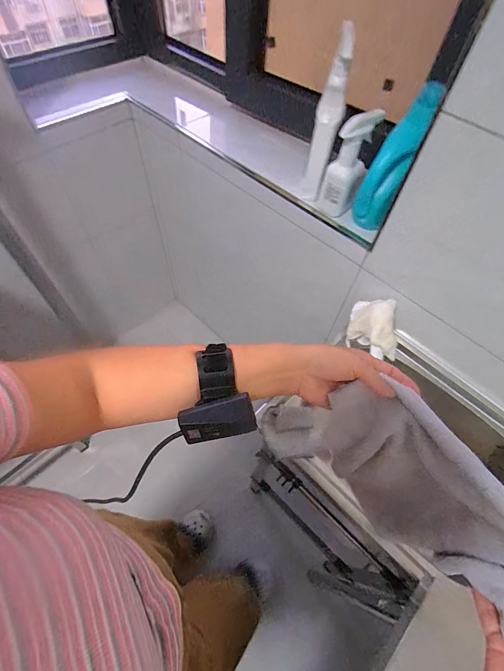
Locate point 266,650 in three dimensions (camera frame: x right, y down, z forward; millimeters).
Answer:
(43, 923, 934)

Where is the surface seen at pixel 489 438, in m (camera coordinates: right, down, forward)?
(0.475, 0.207, 0.657)

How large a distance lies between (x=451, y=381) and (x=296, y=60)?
0.851 metres

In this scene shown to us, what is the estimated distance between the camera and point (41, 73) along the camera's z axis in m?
1.008

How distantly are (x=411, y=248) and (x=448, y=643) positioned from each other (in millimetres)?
604

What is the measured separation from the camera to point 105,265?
129.9cm

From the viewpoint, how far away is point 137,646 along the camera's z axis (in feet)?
0.719

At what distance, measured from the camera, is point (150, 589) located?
333 millimetres

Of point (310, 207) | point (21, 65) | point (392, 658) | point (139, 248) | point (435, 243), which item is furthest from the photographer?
point (139, 248)

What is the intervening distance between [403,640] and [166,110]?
4.629ft

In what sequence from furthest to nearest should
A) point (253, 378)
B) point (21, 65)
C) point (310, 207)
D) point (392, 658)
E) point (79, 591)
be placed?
point (21, 65), point (310, 207), point (392, 658), point (253, 378), point (79, 591)

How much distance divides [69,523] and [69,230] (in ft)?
3.695

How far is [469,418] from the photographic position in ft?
2.219

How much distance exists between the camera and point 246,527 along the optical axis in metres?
1.130

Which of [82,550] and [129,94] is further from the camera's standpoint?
[129,94]

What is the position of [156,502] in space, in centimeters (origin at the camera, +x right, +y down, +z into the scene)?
(-35.2, 62.1, 119.4)

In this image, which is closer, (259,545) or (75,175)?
(75,175)

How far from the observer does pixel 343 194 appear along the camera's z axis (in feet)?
2.167

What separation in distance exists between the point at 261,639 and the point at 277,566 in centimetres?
19.1

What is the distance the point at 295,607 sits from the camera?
3.206ft

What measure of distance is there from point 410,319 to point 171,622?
2.149 feet

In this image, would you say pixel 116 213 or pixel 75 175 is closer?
pixel 75 175

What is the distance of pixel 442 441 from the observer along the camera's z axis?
30.1 centimetres
